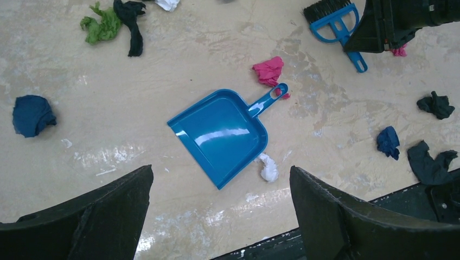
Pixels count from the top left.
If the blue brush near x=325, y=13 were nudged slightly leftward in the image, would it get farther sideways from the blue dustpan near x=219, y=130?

No

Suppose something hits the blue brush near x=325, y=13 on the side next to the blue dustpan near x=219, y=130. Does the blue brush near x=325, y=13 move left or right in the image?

Right

